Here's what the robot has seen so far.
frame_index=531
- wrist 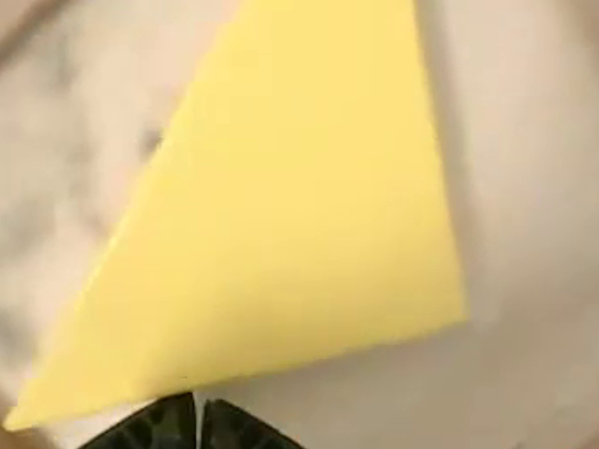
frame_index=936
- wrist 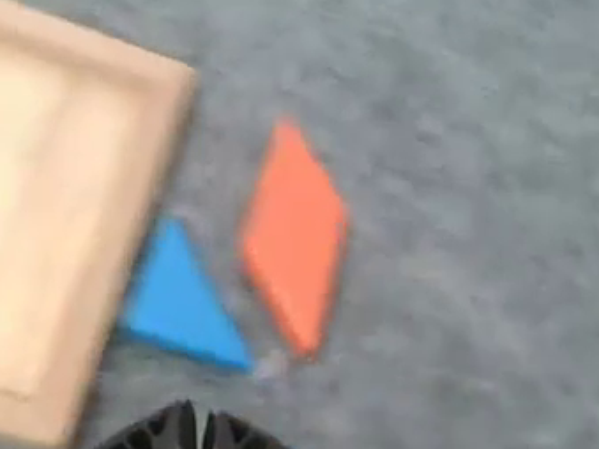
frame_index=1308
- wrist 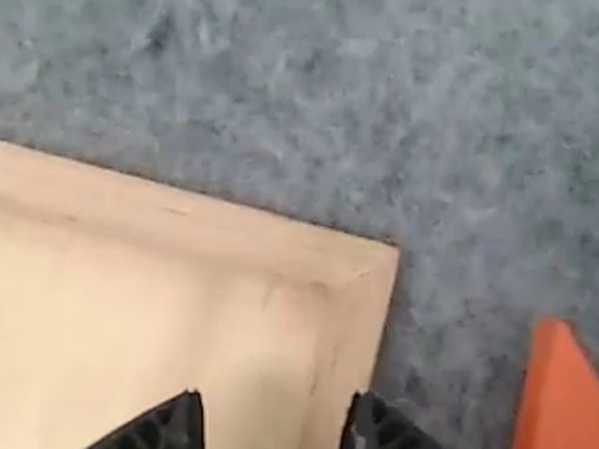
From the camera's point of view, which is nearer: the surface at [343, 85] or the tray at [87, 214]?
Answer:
tray at [87, 214]
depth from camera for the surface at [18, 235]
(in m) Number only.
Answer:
0.14
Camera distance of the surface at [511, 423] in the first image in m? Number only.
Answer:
0.13
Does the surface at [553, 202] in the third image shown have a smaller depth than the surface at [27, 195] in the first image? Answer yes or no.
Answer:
no
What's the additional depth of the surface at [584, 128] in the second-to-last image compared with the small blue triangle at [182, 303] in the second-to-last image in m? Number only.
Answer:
0.09
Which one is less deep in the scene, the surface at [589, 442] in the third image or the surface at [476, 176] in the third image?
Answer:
surface at [589, 442] in the third image
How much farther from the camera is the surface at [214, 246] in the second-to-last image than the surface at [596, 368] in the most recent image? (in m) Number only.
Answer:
0.07
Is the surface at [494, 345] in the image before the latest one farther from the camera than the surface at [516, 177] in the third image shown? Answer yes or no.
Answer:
yes
